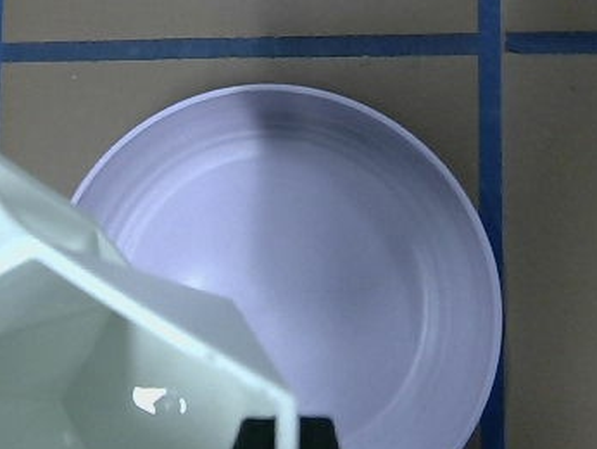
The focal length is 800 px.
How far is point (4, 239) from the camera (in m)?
0.141
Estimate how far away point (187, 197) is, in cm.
37.2
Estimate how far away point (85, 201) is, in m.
0.360
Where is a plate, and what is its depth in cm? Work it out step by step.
Pixel: (282, 199)
Endpoints: (180, 103), (480, 411)
Size in pixels = sqrt((480 - 180)**2 + (411 - 103)**2) = 430 px
Real size ~ 18.2 cm
Distance from the camera = focal length * real size / size in pixels = 800 * 18.2 / 430 = 33.9 cm
